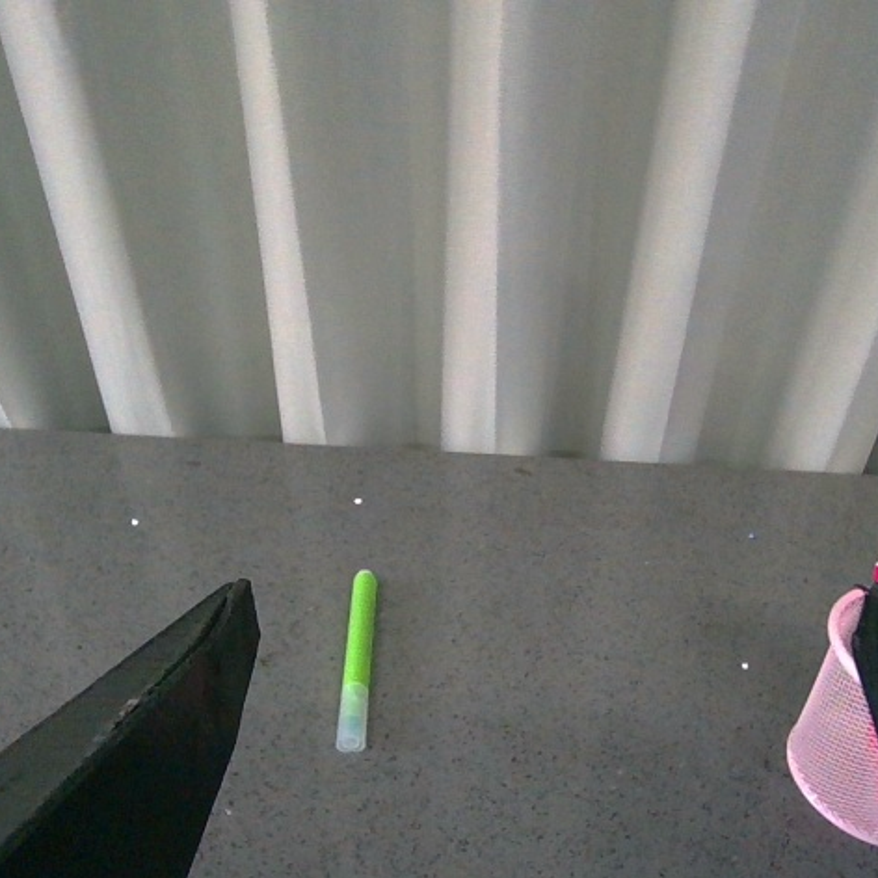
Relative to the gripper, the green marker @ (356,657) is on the left.
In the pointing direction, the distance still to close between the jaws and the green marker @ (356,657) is 246 mm.
